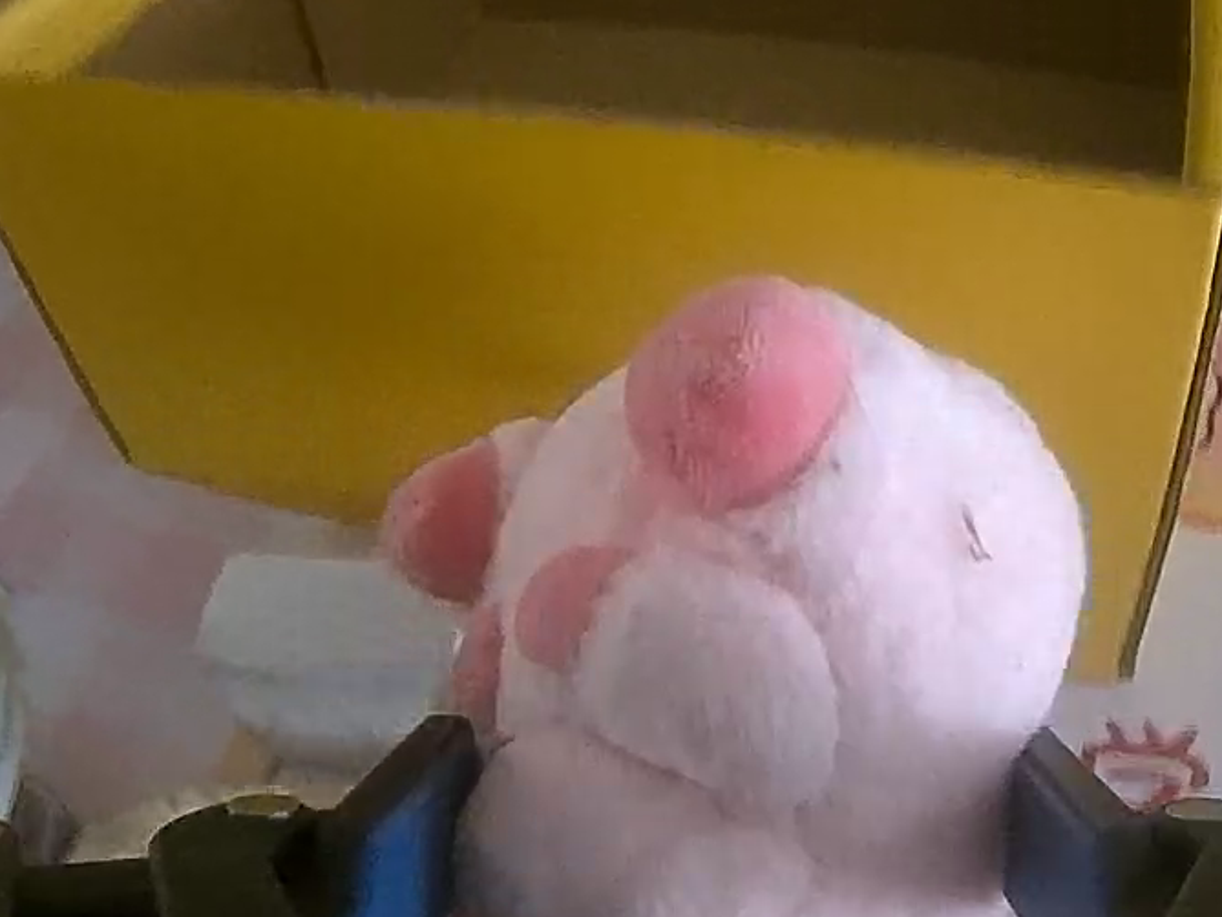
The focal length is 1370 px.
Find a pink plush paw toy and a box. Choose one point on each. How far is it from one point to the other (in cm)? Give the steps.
Pink plush paw toy: at (775, 589), depth ≈ 11.5 cm
Box: at (563, 11), depth ≈ 43.3 cm
Difference in the image plane ≈ 16.1 cm
Depth difference = 43.3 − 11.5 = 31.8 cm
Total distance = √(difference in the image plane² + depth difference²) = √(16.1² + 31.8²) = 35.6 cm
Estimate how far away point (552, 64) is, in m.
0.421
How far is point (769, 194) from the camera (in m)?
0.188
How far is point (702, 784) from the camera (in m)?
0.112
